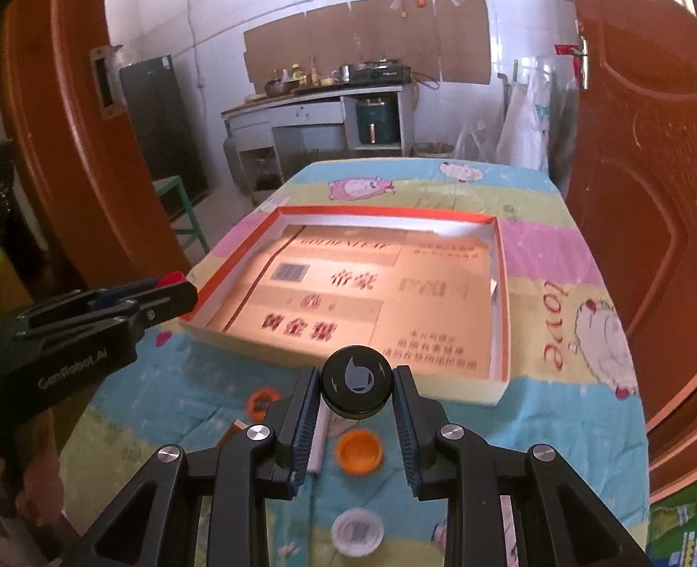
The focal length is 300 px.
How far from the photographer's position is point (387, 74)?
129.9cm

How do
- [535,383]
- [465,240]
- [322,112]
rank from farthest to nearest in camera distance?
1. [322,112]
2. [465,240]
3. [535,383]

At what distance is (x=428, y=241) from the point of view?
0.354m

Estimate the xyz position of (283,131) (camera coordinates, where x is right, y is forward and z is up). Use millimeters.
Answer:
(-434, 1801, 1002)

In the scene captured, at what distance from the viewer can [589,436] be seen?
151 mm

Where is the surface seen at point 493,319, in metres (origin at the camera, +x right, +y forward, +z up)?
(0.129, 0.249, -0.031)

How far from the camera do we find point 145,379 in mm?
255

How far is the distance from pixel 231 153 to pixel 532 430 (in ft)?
8.314

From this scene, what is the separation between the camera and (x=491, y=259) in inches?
11.90

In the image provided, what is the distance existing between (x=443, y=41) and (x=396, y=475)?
218.5cm

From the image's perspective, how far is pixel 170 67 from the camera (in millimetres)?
1828

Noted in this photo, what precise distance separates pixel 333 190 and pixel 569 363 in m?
0.452

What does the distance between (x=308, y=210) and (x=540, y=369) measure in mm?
342

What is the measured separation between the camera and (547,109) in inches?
39.15

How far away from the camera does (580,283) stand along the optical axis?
27.0cm

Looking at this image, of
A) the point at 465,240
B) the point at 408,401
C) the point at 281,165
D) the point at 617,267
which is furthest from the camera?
the point at 281,165

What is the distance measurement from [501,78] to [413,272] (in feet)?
6.457

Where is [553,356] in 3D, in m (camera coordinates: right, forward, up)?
(0.175, 0.211, -0.061)

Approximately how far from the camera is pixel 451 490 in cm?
6.2

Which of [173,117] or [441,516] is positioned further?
[173,117]

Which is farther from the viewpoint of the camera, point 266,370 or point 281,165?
point 281,165

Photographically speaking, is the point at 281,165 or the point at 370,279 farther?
the point at 281,165

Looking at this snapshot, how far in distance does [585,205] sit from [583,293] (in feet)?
2.330
